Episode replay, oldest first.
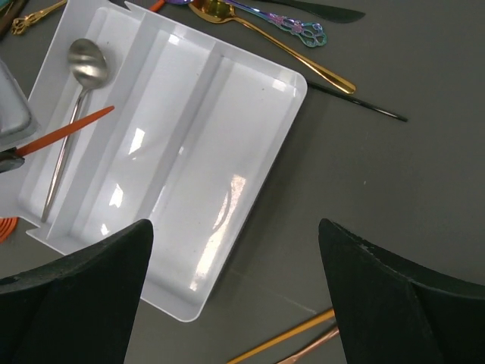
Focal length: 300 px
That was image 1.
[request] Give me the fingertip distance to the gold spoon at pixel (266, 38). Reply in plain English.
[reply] Around 25 centimeters to the gold spoon at pixel (266, 38).
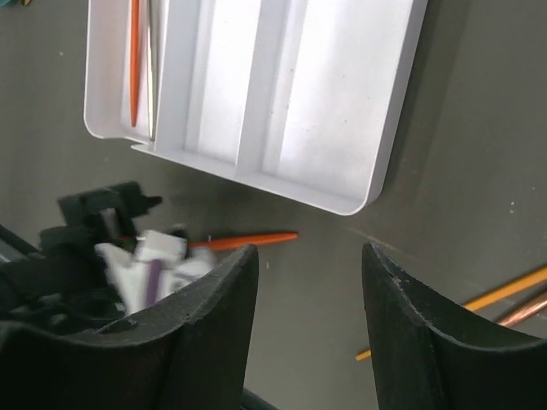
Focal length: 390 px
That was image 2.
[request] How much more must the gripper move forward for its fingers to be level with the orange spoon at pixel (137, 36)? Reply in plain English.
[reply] Close to 25 centimeters.
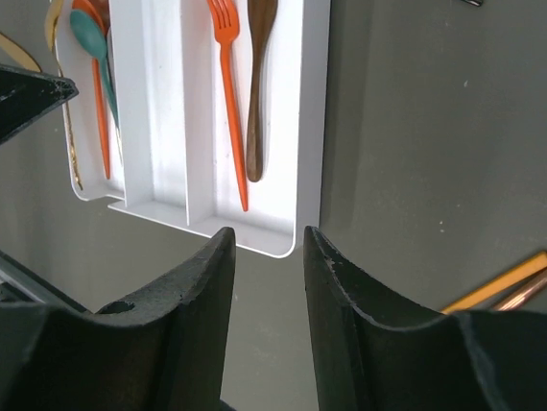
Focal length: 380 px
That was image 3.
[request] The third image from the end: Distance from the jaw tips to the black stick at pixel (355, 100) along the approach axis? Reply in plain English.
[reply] 18 centimeters forward.
